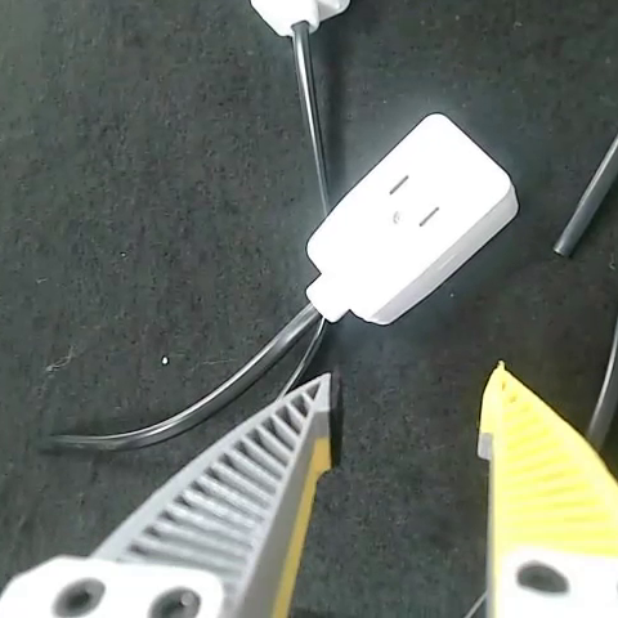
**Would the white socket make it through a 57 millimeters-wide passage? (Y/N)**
Y

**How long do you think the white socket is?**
Approx. 56 millimeters

